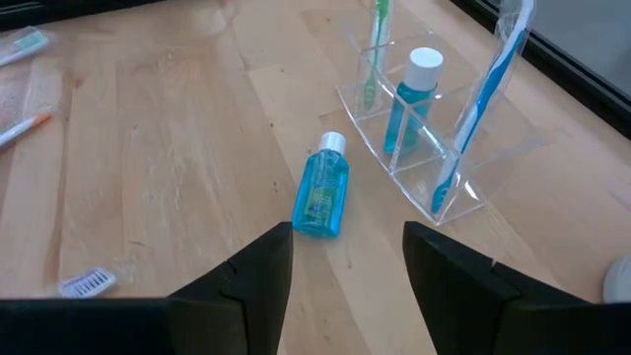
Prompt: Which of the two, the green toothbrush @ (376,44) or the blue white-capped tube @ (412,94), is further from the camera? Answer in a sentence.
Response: Out of the green toothbrush @ (376,44) and the blue white-capped tube @ (412,94), the one further from the camera is the green toothbrush.

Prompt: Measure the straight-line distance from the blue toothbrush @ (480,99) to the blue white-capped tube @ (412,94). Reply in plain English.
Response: Straight-line distance, the blue toothbrush @ (480,99) to the blue white-capped tube @ (412,94): 4.5cm.

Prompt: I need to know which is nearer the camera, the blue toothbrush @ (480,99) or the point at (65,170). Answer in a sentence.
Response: Checking the blue toothbrush @ (480,99) against the point at (65,170), the one with less depth is the blue toothbrush @ (480,99).

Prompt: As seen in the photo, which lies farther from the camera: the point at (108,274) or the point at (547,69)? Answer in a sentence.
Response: Of the two, the point at (108,274) and the point at (547,69), the farther is the point at (547,69).

